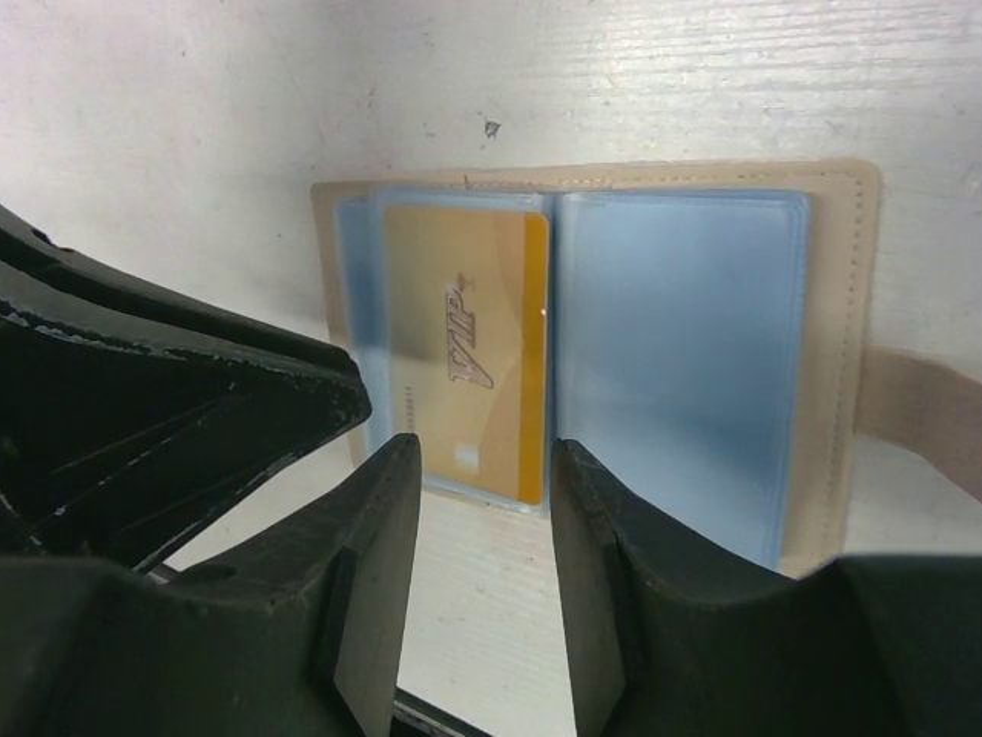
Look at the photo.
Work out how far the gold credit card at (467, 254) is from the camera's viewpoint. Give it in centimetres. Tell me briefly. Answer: The gold credit card at (467, 254) has a depth from the camera of 19.7cm.
